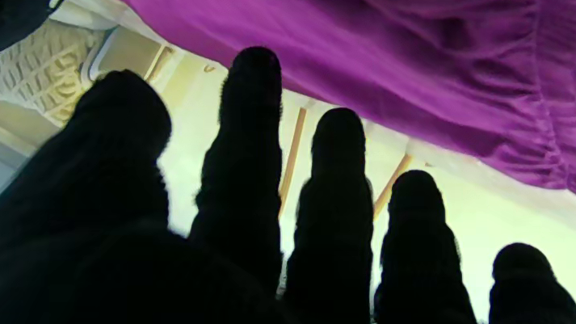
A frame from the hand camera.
Q: Need the closer of pixel <120, 60> and pixel <443, 128> to the camera.
A: pixel <443, 128>
Q: How distant is pixel <379, 162> from pixel <541, 179> in inches?
A: 12.8 in
Q: How much distance separates the camera from pixel <575, 257> in inches?
A: 18.9 in
Q: depth of pixel <379, 162>
I need it in inches.
A: 22.6 in
